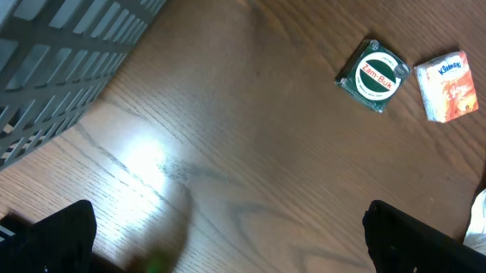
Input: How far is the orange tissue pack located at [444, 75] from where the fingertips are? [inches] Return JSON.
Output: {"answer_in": 13.8}
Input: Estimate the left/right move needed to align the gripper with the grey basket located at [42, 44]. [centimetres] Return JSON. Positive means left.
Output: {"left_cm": 8.9}
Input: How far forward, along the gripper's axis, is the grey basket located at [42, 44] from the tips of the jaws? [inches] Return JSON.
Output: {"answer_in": 2.6}
